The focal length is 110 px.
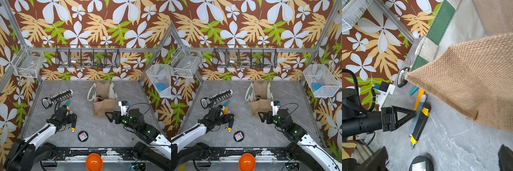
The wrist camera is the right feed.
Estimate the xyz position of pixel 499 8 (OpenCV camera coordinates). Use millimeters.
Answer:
(145, -145, 216)

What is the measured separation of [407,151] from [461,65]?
15.09 inches

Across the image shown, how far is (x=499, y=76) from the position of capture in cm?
13.5

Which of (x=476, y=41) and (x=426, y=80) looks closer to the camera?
(x=476, y=41)

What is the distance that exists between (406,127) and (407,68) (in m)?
0.339

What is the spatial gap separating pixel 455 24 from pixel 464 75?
130mm

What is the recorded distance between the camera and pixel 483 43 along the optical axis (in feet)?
0.320

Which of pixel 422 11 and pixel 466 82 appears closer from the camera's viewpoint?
pixel 466 82

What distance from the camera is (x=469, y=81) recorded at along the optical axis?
0.570ft

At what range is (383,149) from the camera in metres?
0.097

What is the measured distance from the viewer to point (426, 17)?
2.325 feet

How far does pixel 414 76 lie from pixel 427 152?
0.272 metres

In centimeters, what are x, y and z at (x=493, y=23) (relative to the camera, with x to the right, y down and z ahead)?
(16.1, -14.0, 26.1)

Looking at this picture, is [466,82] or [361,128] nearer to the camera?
[466,82]

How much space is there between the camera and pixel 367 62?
727 mm

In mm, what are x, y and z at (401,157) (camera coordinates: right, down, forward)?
(-95, 250, 421)

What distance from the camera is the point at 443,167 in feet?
0.979

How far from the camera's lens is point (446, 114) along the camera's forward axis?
0.372 metres

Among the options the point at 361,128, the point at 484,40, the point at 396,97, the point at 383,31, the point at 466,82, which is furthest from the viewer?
the point at 383,31

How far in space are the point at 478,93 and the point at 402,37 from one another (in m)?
0.809

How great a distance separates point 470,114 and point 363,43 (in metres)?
0.711

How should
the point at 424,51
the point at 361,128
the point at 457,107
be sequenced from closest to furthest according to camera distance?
the point at 424,51, the point at 457,107, the point at 361,128

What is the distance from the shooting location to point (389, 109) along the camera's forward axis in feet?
1.115
